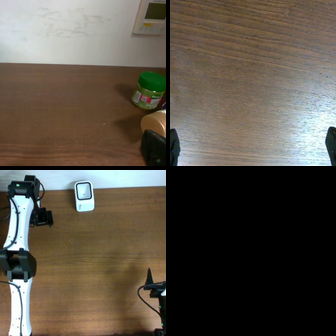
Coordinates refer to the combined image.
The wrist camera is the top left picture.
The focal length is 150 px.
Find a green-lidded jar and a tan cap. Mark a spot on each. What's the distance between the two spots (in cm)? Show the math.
Green-lidded jar: at (149, 90), depth ≈ 36.0 cm
Tan cap: at (159, 125), depth ≈ 23.9 cm
Difference in the image plane ≈ 7.2 cm
Depth difference = 36.0 - 23.9 = 12.1 cm
Straight-line distance = sqrt(difference in the image plane^2 + depth difference^2) = sqrt(7.2^2 + 12.1^2) = 14.1 cm
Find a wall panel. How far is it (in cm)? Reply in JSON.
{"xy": [160, 16], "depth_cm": 55.5}
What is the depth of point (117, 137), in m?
0.308
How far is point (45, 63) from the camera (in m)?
0.623
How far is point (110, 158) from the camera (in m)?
0.265
